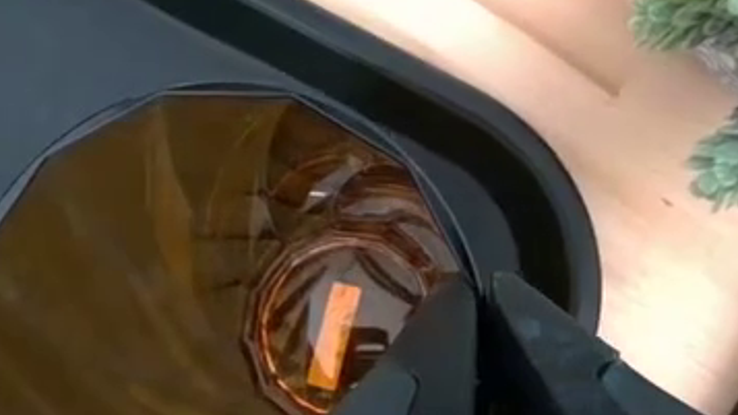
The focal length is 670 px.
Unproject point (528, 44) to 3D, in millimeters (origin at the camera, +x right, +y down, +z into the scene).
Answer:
(56, -57, 230)

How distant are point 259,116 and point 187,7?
0.045 metres

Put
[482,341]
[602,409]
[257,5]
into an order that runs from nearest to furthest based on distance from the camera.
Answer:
[602,409] → [482,341] → [257,5]

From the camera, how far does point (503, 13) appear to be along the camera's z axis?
9.05 inches

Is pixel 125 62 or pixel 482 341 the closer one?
pixel 482 341

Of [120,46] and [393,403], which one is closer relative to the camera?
[393,403]

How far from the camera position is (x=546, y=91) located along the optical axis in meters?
0.230

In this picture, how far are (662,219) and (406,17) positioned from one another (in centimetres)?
11.4

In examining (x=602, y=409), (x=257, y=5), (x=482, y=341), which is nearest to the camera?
(x=602, y=409)

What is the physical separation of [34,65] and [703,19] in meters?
0.207

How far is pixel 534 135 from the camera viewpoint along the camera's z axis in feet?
0.714

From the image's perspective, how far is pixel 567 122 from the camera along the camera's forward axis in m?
0.229

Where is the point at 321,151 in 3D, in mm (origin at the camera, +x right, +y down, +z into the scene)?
(-15, -18, 213)

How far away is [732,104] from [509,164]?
0.087 meters

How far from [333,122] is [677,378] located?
0.491ft

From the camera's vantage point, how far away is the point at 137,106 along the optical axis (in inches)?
8.90

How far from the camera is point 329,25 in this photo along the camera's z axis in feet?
0.699

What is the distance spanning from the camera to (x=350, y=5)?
0.752ft

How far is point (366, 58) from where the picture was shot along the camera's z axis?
21.3 cm

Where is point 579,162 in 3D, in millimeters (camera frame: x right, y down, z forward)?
(74, -16, 229)

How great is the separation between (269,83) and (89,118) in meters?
0.062

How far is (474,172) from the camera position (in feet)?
0.732

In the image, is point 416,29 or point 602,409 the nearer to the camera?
point 602,409
